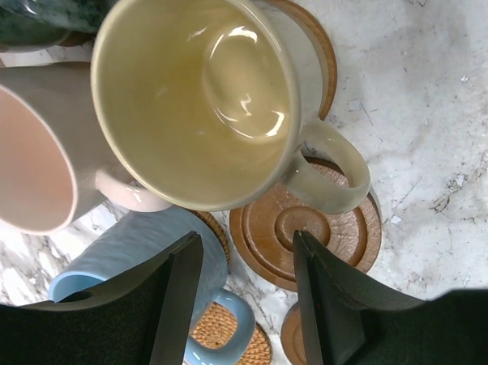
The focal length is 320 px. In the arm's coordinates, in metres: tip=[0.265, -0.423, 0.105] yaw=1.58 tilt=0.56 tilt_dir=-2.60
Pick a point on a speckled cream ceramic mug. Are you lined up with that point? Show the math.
Speckled cream ceramic mug: at (62, 192)
Where the gripper would land: (285, 183)
Error right in the image: about -0.138 m
Error up in the image: about -0.002 m
Image right, in the arm's axes = (cos(yaw), sin(yaw)) = (cos(1.58), sin(1.58)) = (-0.009, 1.000)
Image up, in the arm's axes = (-sin(yaw), cos(yaw)) = (-1.000, -0.009)
Move = error right * image right + error up * image up = -0.138 * (-0.009, 1.000) + (-0.002) * (-1.000, -0.009) = (0.003, -0.138) m
Goal = tip + move = (0.265, -0.423) + (0.003, -0.138) = (0.268, -0.561) m
Length of the move = sqrt(0.003^2 + (-0.138)^2) = 0.138 m
Lined up (within 0.02 m)? 0.138 >= 0.02, so no
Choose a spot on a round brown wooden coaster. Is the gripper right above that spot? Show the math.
Round brown wooden coaster: at (293, 344)
Where the gripper would land: (285, 183)
Error right in the image: about 0.010 m
Error up in the image: about -0.153 m
Image right, in the arm's axes = (cos(yaw), sin(yaw)) = (cos(1.58), sin(1.58)) = (-0.009, 1.000)
Image up, in the arm's axes = (-sin(yaw), cos(yaw)) = (-1.000, -0.009)
Move = error right * image right + error up * image up = 0.010 * (-0.009, 1.000) + (-0.153) * (-1.000, -0.009) = (0.153, 0.011) m
Goal = tip + move = (0.265, -0.423) + (0.153, 0.011) = (0.418, -0.412) m
Length of the move = sqrt(0.153^2 + 0.011^2) = 0.153 m
Lined up (within 0.02 m)? 0.153 >= 0.02, so no
